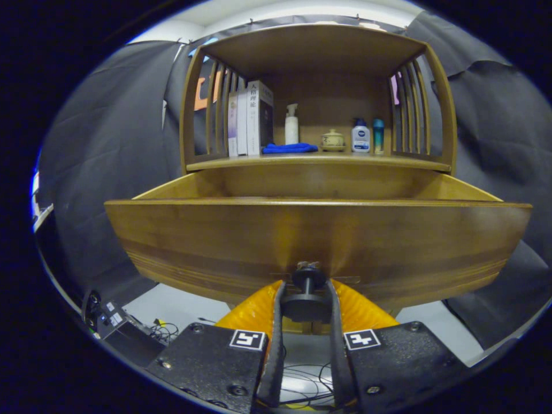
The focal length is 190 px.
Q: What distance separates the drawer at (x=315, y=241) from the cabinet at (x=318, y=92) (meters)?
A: About 0.612 m
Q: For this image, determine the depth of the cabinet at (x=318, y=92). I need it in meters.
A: About 0.500 m
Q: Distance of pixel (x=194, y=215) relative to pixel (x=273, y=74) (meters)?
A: About 0.662 m
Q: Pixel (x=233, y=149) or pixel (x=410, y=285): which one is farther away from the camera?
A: Pixel (x=233, y=149)
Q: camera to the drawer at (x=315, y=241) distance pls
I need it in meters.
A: About 0.130 m
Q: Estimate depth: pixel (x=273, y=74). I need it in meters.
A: About 0.500 m
